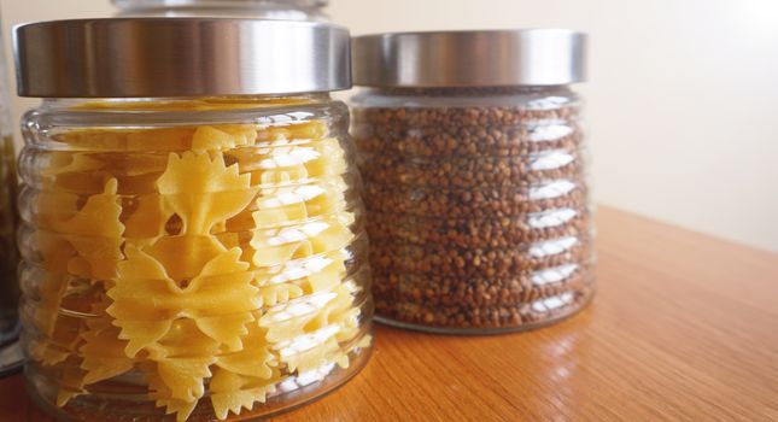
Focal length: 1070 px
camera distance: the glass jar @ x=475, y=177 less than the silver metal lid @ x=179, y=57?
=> no
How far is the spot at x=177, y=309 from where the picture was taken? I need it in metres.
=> 0.348 metres
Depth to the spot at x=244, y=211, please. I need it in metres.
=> 0.354 metres
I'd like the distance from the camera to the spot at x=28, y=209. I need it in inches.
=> 14.6 inches
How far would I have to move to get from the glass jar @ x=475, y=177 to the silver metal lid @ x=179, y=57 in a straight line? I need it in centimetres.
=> 13.2 centimetres
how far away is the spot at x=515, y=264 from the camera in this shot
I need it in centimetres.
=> 42.6 centimetres
